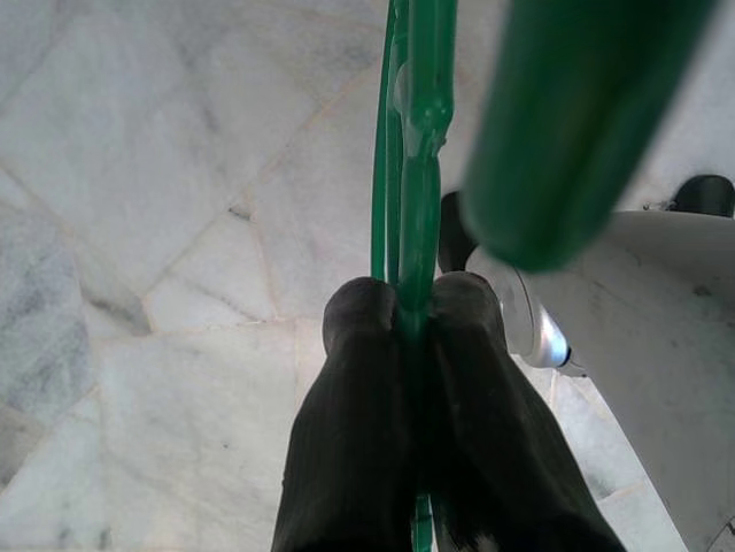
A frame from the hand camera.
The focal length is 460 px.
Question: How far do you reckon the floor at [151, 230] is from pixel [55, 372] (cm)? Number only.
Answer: 28.9

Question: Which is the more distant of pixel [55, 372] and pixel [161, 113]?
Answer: pixel [55, 372]

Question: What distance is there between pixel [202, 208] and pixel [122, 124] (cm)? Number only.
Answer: 15.3

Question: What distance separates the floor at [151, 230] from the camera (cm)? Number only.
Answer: 64.4

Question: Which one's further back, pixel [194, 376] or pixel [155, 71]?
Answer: pixel [194, 376]

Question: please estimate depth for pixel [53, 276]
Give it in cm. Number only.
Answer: 67.6

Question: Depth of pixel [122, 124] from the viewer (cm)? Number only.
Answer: 61.3

